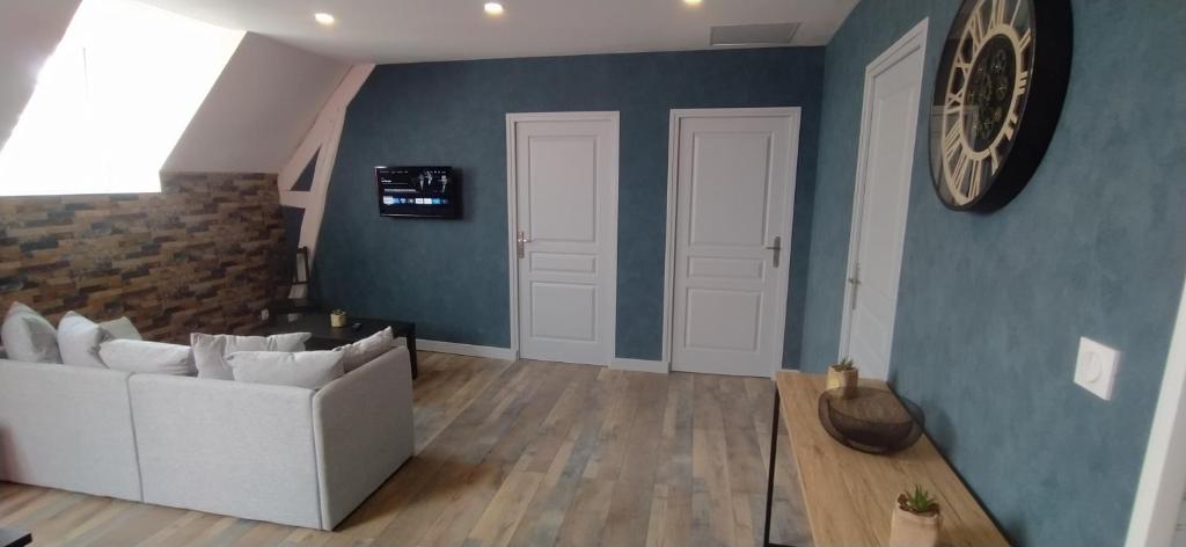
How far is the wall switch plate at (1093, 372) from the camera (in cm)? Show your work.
Edges: (1101, 342), (1090, 393)
True size ~ 9.5 cm
Size in pixels = sqrt((1101 - 1090)**2 + (393 - 342)**2) = 52 px
Focal length ~ 540 px
Distance from the camera = focal length * true size / size in pixels = 540 * 9.5 / 52 = 98.7 cm
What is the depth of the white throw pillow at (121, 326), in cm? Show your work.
Edges: (99, 322), (143, 339)
True size ~ 26.5 cm
Size in pixels = sqrt((143 - 99)**2 + (339 - 322)**2) = 47 px
Distance from the camera = focal length * true size / size in pixels = 540 * 26.5 / 47 = 304.5 cm
